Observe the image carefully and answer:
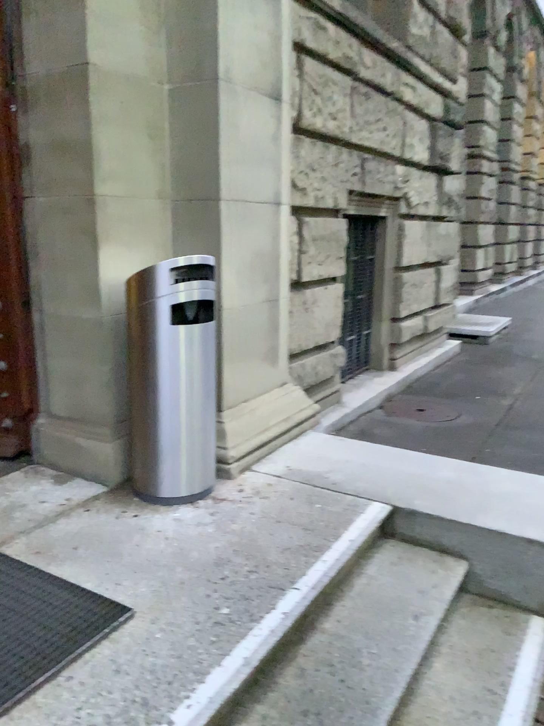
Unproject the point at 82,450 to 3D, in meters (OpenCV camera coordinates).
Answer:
(-0.87, 0.44, 2.77)

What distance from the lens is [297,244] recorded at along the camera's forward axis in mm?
4066

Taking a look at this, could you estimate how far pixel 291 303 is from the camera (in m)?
4.10

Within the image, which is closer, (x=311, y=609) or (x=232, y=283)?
(x=311, y=609)

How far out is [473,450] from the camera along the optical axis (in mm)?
4355

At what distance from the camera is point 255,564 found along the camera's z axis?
2.13 m

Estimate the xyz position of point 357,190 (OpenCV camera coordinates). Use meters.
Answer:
(0.68, -1.30, 4.77)

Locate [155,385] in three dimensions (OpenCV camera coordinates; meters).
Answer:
(-0.47, 0.12, 2.45)

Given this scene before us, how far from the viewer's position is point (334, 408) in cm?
499

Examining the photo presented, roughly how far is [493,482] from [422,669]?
101 cm

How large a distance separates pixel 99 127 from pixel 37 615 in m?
1.85

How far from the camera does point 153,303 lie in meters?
2.39

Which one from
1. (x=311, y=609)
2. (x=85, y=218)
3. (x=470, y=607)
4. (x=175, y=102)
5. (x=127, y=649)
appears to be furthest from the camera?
(x=175, y=102)

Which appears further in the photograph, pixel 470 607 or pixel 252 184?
pixel 252 184

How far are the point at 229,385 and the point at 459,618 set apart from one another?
1404 mm

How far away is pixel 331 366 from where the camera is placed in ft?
15.9

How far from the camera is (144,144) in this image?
269cm

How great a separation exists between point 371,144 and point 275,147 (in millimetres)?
2113

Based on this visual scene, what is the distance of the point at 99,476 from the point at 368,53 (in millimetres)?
4021

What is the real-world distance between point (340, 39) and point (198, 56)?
6.91ft

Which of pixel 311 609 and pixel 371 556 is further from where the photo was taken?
pixel 371 556

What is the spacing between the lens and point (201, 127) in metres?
2.77

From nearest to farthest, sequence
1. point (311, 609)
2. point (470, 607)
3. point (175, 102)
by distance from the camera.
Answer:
point (311, 609) → point (470, 607) → point (175, 102)
